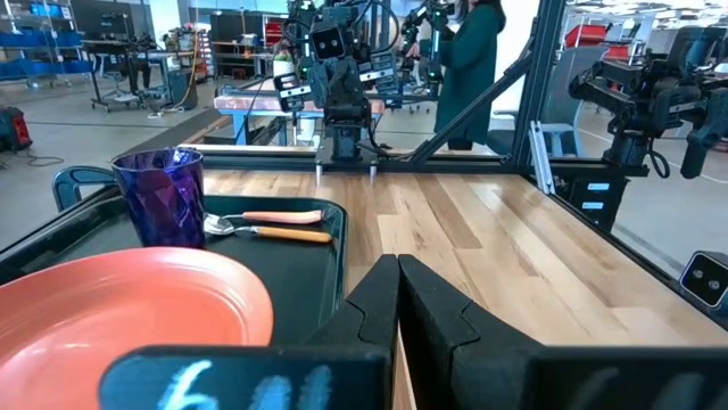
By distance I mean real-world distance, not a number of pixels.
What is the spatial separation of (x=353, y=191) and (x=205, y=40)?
4.68 metres

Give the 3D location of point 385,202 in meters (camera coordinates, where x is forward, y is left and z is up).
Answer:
(0.611, -0.030, 0.010)

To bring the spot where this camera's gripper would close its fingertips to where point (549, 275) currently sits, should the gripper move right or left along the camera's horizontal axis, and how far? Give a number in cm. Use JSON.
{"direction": "right", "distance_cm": 20.4}

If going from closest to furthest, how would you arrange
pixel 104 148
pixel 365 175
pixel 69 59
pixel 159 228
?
pixel 159 228 < pixel 365 175 < pixel 104 148 < pixel 69 59

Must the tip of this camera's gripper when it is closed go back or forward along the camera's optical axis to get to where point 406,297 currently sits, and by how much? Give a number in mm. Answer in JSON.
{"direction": "back", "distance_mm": 24}

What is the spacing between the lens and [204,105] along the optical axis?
471.9 cm

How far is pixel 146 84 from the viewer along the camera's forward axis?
4642 mm

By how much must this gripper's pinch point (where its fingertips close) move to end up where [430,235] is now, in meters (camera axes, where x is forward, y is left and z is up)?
(0.400, -0.078, -0.018)

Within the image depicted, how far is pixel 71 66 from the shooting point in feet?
14.61

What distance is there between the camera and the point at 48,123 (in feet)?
13.75

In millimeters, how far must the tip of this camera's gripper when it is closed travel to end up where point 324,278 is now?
307

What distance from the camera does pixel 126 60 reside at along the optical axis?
4.47 meters

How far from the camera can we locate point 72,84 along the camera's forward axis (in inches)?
186.01

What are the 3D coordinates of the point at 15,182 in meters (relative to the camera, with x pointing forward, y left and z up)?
(2.740, 2.640, 0.192)

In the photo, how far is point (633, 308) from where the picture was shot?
375 millimetres

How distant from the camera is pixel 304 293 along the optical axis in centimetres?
37.8

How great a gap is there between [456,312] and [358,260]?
0.38 meters

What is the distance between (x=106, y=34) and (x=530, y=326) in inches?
215.69

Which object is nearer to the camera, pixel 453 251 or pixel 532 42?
pixel 453 251

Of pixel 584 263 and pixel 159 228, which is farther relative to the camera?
pixel 584 263

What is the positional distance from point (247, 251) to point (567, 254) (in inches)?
15.93

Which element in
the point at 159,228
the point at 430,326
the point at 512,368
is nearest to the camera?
the point at 512,368

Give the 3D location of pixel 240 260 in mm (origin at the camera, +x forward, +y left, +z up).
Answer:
(432, 148, -61)

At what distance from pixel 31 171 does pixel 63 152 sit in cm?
38.8

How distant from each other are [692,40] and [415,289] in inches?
33.13

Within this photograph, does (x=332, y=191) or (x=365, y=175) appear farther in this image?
(x=365, y=175)

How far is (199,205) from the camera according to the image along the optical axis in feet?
1.35
